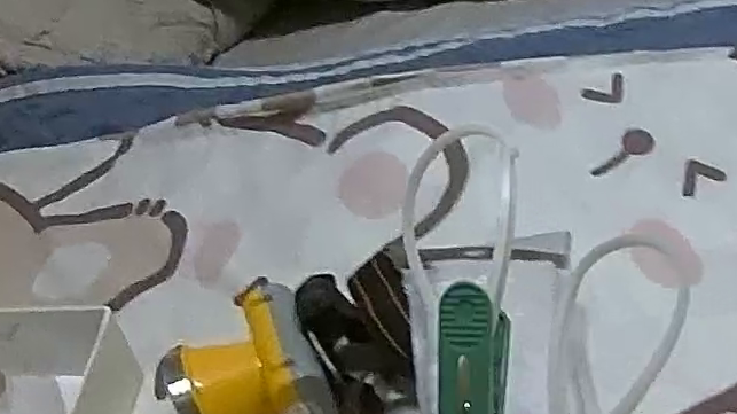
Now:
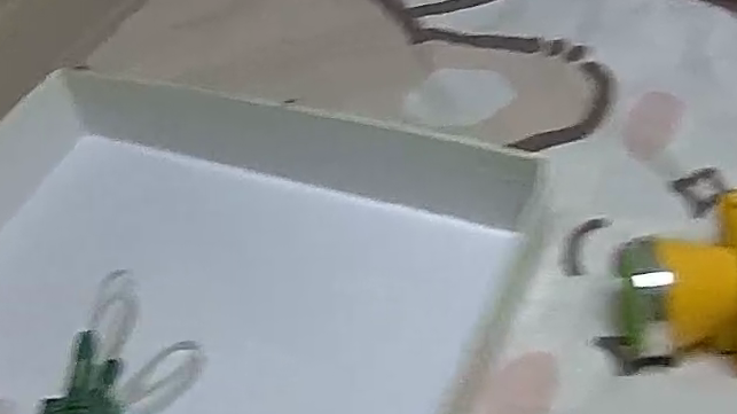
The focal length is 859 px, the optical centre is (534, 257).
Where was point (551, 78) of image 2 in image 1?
[140, 234]
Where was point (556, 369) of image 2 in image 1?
out of view
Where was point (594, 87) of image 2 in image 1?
[172, 233]
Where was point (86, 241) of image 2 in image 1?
out of view
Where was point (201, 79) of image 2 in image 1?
out of view
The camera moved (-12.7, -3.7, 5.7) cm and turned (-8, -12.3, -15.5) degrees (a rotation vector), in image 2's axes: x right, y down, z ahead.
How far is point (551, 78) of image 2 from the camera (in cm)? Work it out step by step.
Match in image 1: (140, 234)
Lens distortion: too large to triangulate
Estimated depth ~ 47.4 cm
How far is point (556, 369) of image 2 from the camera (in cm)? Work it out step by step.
Match in image 1: out of view, so can't triangulate
Estimated depth ~ 35.9 cm
